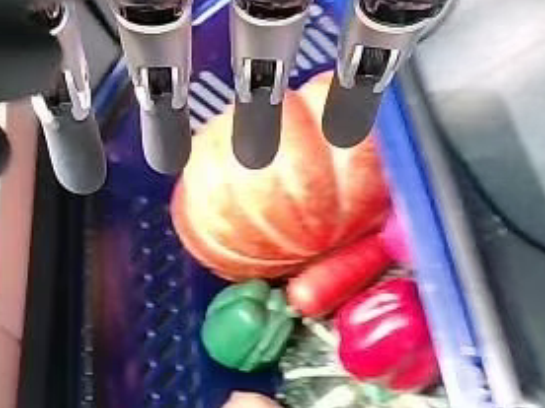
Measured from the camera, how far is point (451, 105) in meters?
0.775

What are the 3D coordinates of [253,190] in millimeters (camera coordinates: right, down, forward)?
(-14, -8, 475)

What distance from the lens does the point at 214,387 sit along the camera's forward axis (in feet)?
1.734

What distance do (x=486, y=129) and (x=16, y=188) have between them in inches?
20.00

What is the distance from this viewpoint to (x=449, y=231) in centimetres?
30.1

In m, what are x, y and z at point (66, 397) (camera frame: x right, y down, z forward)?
(-0.148, 0.139, 0.425)

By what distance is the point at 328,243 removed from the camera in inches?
20.45

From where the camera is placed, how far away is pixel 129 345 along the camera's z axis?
49.0 centimetres

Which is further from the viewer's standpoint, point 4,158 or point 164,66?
point 164,66

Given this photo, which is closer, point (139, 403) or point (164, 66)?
point (164, 66)

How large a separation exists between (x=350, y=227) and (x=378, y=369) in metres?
0.118

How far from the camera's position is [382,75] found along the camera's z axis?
0.164 m

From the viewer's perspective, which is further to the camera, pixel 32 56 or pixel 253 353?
pixel 253 353

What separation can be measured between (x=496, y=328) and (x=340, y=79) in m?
0.153

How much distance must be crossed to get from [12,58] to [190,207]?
0.457 m

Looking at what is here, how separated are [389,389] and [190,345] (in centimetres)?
17.9

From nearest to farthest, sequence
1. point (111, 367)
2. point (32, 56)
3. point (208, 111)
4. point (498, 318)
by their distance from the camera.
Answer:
point (32, 56) → point (498, 318) → point (111, 367) → point (208, 111)

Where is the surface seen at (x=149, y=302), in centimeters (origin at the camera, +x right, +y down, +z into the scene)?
(-10.8, 8.7, 53.8)

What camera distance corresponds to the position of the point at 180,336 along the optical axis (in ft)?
1.780

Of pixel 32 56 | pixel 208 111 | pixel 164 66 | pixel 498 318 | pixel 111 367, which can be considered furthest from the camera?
pixel 208 111

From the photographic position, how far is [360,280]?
1.720ft

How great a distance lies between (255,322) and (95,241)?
0.150 m

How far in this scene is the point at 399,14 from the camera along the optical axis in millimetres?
138
